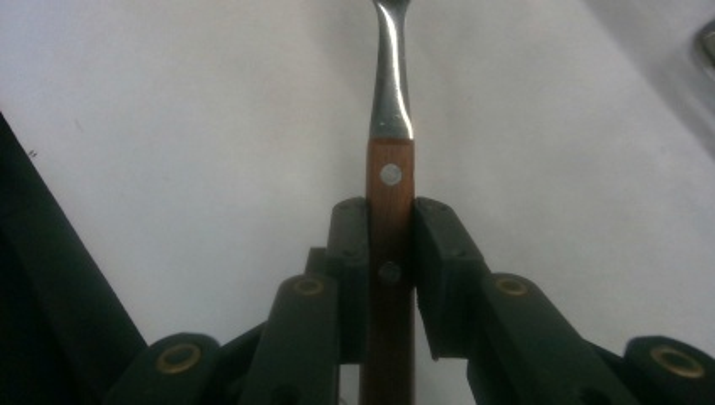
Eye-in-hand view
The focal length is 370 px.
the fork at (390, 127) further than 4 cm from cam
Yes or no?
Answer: yes
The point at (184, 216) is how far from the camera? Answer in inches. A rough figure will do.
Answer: 5
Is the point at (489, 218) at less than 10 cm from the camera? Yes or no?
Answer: no
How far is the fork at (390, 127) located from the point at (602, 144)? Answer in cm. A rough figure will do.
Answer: 10
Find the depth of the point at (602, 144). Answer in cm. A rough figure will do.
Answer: 14
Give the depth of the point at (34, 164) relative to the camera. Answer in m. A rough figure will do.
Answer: 0.14
